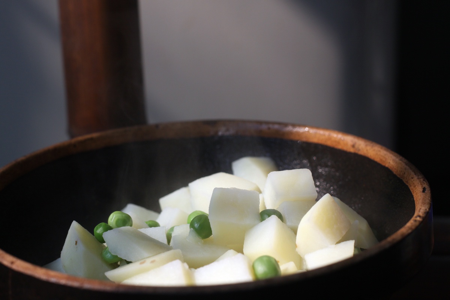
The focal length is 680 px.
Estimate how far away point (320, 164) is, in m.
0.322
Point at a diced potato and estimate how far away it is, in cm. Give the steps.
Pixel: (143, 265)
Edge pixels: (107, 277), (180, 252)
Size in the image = sqrt((180 - 107)**2 + (277 - 252)**2) = 77 px
Physical size ~ 2.7 cm
Distance = focal length * physical size / size in the image = 680 * 2.7 / 77 = 23.8 cm
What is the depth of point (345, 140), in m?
0.310
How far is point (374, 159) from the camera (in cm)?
29.5
